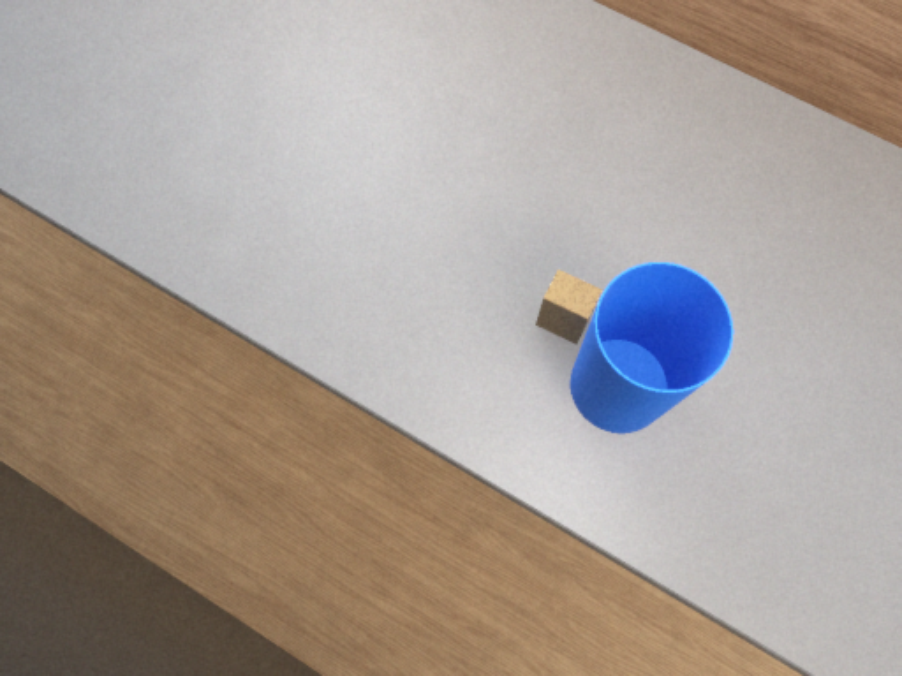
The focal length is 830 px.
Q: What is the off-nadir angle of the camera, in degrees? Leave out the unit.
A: 18
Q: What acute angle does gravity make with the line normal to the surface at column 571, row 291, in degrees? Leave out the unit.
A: 0
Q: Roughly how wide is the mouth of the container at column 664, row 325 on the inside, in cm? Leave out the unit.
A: 10.7
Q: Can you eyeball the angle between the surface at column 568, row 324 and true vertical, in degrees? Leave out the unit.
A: 0
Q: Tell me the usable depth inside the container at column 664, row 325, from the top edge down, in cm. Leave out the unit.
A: 18.8
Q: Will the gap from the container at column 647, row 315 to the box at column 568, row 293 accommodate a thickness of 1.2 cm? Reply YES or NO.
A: NO
